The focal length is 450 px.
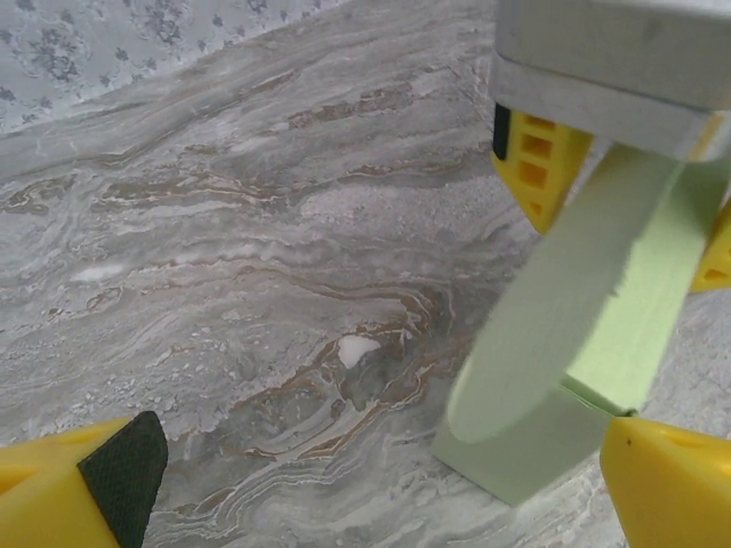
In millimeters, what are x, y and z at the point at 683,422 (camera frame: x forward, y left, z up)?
(198, -139, -66)

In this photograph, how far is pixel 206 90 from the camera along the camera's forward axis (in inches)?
17.39

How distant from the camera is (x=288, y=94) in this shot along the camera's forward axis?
1.390 feet

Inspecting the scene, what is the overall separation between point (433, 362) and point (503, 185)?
0.491ft

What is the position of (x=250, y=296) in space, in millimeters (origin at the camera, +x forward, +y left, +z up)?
(264, 71, -13)

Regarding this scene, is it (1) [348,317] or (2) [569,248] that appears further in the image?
(1) [348,317]

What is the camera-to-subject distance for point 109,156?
0.38 meters

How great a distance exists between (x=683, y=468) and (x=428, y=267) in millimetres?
204

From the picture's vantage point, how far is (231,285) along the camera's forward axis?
0.27 m

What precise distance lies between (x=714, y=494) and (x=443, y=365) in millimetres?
164

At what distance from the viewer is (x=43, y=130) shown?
1.357 feet

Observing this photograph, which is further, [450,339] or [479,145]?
[479,145]

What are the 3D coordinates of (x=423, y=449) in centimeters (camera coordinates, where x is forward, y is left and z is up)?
(19.9, -2.3, -7.8)

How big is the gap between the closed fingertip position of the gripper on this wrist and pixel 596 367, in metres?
0.06

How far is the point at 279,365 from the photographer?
232 mm

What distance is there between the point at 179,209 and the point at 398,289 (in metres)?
0.17

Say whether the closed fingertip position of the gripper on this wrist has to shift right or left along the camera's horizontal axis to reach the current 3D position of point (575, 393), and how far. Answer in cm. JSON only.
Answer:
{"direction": "right", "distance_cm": 4.8}

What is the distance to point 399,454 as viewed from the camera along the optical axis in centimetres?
19.9

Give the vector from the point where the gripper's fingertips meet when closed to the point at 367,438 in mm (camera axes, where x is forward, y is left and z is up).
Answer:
(112, 3, -40)

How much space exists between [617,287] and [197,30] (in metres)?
0.56

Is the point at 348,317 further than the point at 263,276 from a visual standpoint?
No

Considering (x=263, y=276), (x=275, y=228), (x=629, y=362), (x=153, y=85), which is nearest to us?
(x=629, y=362)

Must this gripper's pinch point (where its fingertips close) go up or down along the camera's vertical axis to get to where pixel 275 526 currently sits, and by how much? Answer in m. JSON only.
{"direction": "down", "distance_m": 0.069}

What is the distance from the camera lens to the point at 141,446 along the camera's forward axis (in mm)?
86

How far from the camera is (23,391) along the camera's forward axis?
9.21 inches

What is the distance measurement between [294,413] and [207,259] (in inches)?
4.95

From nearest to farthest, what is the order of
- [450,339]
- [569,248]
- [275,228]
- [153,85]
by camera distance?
[569,248] < [450,339] < [275,228] < [153,85]
